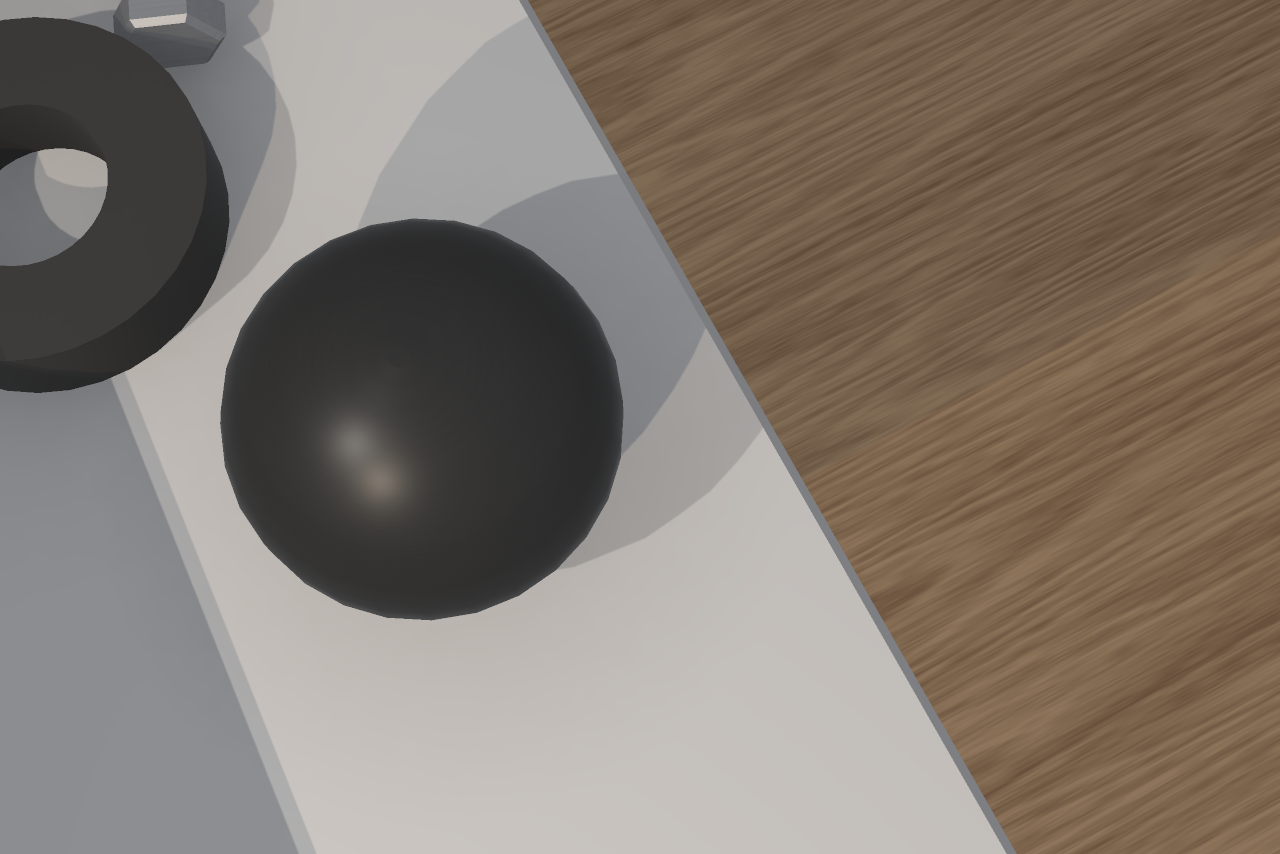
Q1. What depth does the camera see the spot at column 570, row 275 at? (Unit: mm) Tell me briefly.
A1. Approximately 343 mm.

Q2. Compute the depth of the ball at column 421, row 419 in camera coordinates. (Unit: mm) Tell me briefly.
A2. Estimated at 266 mm.

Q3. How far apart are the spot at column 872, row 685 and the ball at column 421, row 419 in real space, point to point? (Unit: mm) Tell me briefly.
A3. About 103 mm apart.

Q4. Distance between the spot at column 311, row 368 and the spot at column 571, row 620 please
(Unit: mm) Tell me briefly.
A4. Just about 79 mm.

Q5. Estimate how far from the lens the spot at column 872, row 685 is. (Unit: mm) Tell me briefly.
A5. It's 321 mm away.

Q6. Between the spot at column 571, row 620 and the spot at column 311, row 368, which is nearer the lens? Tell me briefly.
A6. Should be the spot at column 311, row 368.

